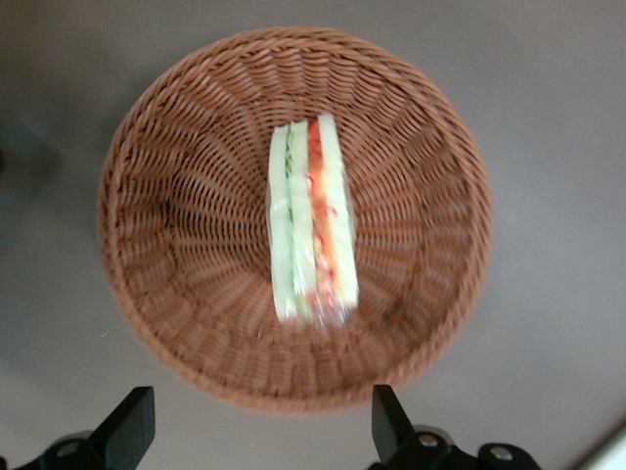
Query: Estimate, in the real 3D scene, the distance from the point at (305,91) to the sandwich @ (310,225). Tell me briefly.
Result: Around 0.116 metres.
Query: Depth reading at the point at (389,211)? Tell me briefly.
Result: Approximately 0.317 metres.
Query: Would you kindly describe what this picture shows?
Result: A wrapped sandwich lies in a round brown woven basket on a grey surface, with two black gripper fingers visible at the bottom edge.
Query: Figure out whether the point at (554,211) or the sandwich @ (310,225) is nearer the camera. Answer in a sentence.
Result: The sandwich @ (310,225) is nearer.
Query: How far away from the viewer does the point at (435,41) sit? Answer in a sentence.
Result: The point at (435,41) sits about 0.305 metres away.
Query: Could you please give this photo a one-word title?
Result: Lunch
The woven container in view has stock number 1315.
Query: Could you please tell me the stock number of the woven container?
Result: It is 1315.
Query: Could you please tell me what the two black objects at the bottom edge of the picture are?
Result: They are the fingers of a gripper.
